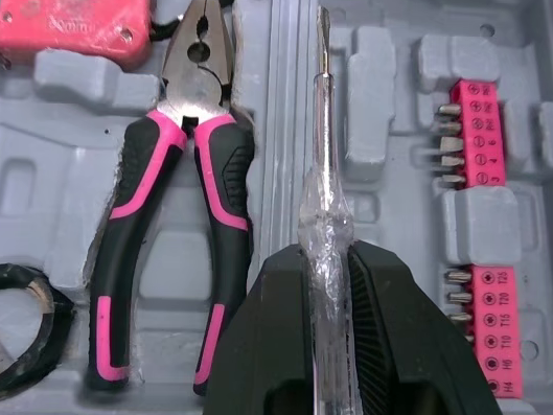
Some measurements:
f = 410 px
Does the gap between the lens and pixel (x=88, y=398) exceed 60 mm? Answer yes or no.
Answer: yes
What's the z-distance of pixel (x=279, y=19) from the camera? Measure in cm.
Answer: Its depth is about 17.1 cm.
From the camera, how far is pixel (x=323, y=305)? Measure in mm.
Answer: The depth is 89 mm.
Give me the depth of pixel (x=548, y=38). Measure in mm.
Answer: Its depth is about 170 mm.
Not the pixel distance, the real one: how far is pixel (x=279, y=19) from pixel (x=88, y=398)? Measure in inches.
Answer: approx 6.3 in
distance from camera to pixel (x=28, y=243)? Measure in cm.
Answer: 15.6 cm.
